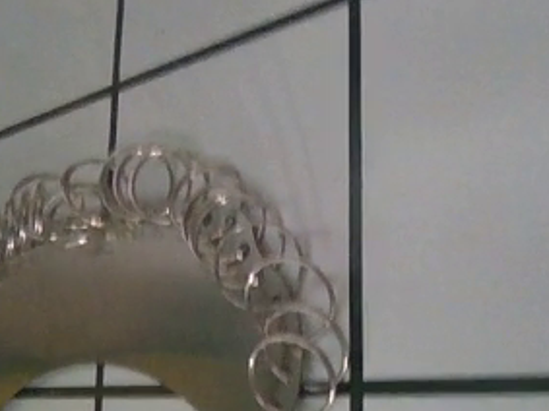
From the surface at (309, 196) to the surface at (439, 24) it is 5.3 cm.
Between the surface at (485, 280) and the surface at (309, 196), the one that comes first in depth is the surface at (485, 280).
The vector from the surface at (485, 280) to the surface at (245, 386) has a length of 7.1 cm.
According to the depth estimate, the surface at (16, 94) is 31.1 cm from the camera.
